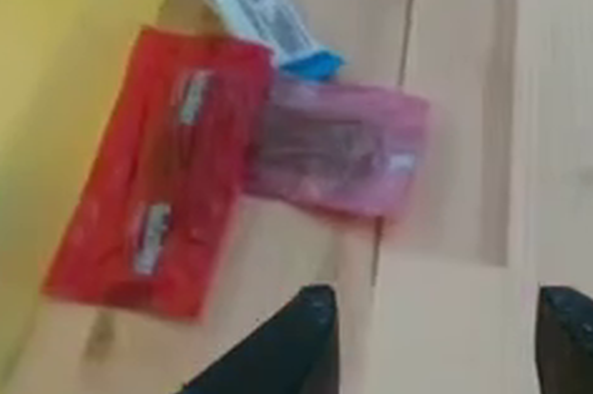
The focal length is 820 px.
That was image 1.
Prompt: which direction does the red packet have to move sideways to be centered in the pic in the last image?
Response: right

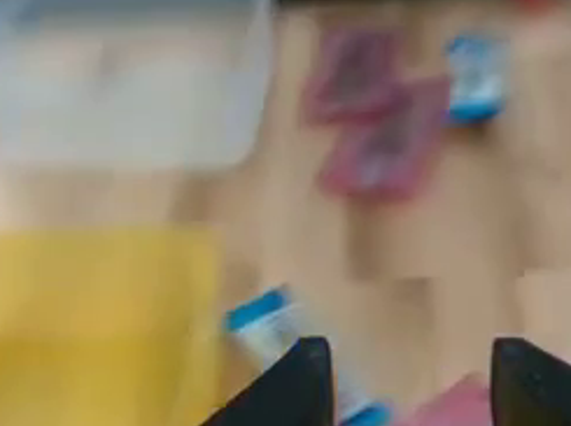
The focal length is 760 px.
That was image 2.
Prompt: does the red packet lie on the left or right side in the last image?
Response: right

